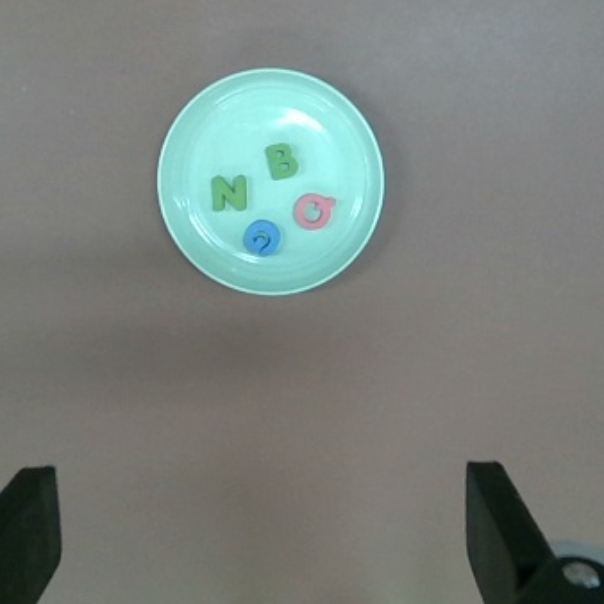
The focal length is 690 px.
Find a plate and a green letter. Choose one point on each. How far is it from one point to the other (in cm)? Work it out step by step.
Plate: pixel (270, 172), depth ≈ 62.5 cm
Green letter: pixel (226, 193), depth ≈ 62.7 cm
Offset across the image ≈ 4.5 cm
Depth offset = 62.7 - 62.5 = 0.2 cm
Total distance = √(offset across the image² + depth offset²) = √(4.5² + 0.2²) = 4.5 cm
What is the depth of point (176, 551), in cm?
68.5
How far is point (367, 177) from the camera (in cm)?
61.3
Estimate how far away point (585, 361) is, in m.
0.635
